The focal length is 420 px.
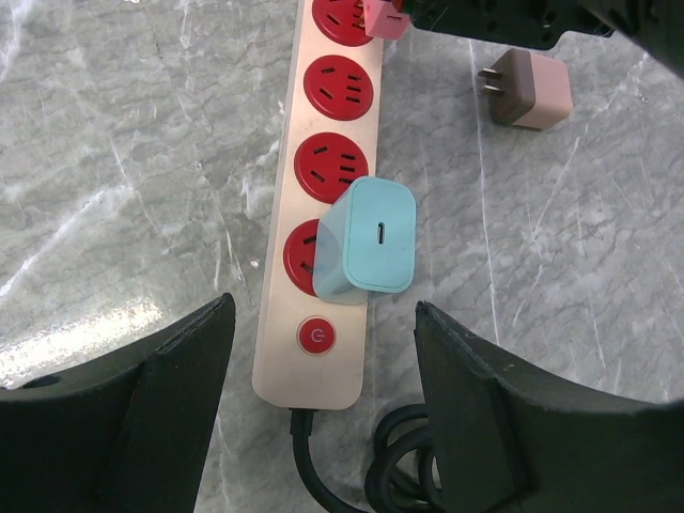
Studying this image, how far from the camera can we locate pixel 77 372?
0.268ft

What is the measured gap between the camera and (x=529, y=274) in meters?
0.259

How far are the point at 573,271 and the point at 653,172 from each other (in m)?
0.120

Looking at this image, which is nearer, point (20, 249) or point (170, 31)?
point (20, 249)

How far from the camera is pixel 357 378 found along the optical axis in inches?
7.39

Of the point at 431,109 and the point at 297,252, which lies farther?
the point at 431,109

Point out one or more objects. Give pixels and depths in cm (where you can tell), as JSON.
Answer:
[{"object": "brown-and-pink adapter", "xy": [531, 88], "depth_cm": 25.6}, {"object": "red switch", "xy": [315, 337], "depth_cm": 18.2}, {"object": "teal charger", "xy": [369, 238], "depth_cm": 14.9}, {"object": "beige power strip", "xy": [321, 207]}]

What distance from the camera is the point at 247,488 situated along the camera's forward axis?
0.190 meters

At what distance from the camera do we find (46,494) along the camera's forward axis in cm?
6.0

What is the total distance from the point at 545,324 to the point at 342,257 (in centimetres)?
17.1

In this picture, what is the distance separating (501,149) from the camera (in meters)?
0.273

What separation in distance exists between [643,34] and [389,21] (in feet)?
0.466

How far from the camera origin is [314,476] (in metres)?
0.183

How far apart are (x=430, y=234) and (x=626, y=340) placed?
0.153m

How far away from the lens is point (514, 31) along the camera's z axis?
123 millimetres

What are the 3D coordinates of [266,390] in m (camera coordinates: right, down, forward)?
(-0.031, 0.056, 0.178)

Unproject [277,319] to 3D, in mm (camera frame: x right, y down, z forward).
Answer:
(-27, 26, 180)

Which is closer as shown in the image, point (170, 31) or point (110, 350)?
point (110, 350)
